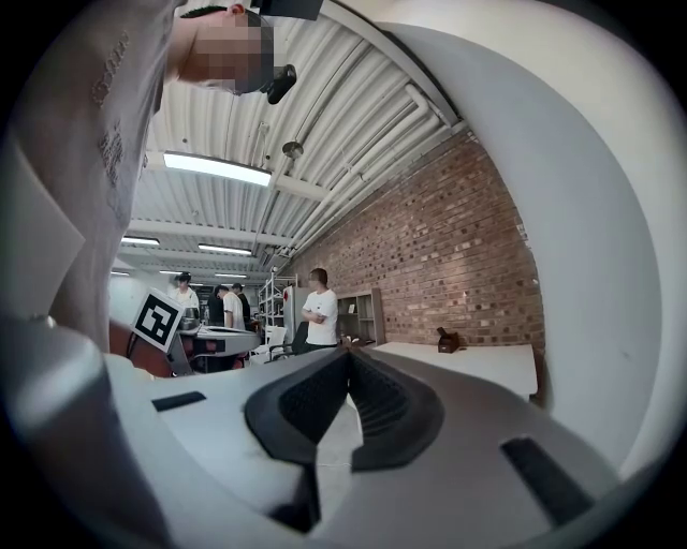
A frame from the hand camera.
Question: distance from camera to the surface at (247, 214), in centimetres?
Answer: It's roughly 280.0 centimetres from the lens.

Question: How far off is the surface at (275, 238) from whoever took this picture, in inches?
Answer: About 146.9 inches from the camera.

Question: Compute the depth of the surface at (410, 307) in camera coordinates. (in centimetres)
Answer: The surface at (410, 307) sits about 145.1 centimetres away.

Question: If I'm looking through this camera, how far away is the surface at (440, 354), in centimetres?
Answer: 98.5 centimetres from the camera.

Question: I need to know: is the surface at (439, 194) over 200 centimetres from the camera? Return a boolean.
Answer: False

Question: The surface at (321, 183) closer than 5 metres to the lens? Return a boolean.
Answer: True

